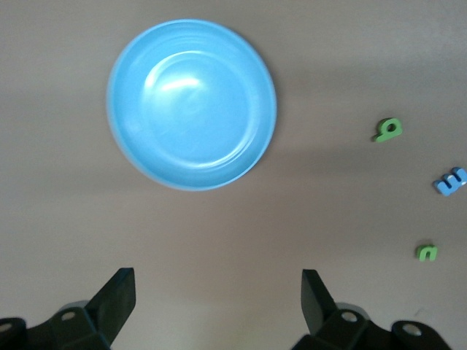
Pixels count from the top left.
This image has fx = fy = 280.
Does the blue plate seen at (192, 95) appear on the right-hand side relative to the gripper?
No
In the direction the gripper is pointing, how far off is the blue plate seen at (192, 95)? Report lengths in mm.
About 197 mm
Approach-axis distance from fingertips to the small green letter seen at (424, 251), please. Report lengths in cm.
About 24.4 cm
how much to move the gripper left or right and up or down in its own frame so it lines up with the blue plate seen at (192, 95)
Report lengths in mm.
Left: 44 mm, then up: 148 mm
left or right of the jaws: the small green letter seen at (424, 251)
Right
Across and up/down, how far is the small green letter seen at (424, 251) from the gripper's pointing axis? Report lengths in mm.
Right: 288 mm, then down: 67 mm
